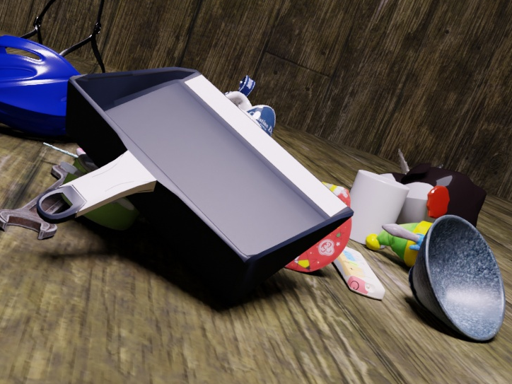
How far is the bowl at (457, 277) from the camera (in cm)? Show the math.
Edge pixels: (460, 217), (461, 334)
Actual span ≈ 12.8 cm
Span in the image = sqrt((461 - 460)^2 + (334 - 217)^2) = 117 px
Focal length ≈ 650 px
Distance = focal length * actual span / span in the image = 650 * 12.8 / 117 = 71.1 cm
